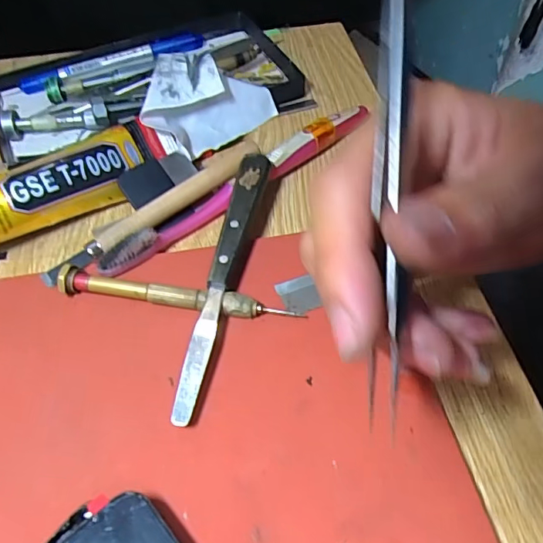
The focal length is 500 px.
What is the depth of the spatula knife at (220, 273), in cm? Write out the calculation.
Edge pixels: (261, 153), (182, 427)
True span across the line of sight ≈ 13.1 cm
Span in the image = √((261 - 182)² + (427 - 153)²) = 285 px
Distance = focal length · true span / span in the image = 500 · 13.1 / 285 = 23.0 cm
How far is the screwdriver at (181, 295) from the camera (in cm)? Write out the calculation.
Edge pixels: (58, 277), (306, 317)
True span across the line of sight ≈ 11.2 cm
Span in the image = √((306 - 58)² + (317 - 277)²) = 251 px
Distance = focal length · true span / span in the image = 500 · 11.2 / 251 = 22.3 cm
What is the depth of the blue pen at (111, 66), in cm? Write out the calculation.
Edge pixels: (26, 94), (204, 40)
True span across the line of sight ≈ 13.1 cm
Span in the image = √((204 - 26)² + (94 - 40)²) = 186 px
Distance = focal length · true span / span in the image = 500 · 13.1 / 186 = 35.2 cm
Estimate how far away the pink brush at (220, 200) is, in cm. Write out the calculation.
Edge pixels: (99, 274), (365, 108)
True span across the line of sight ≈ 17.2 cm
Span in the image = √((365 - 99)² + (274 - 108)²) = 314 px
Distance = focal length · true span / span in the image = 500 · 17.2 / 314 = 27.4 cm
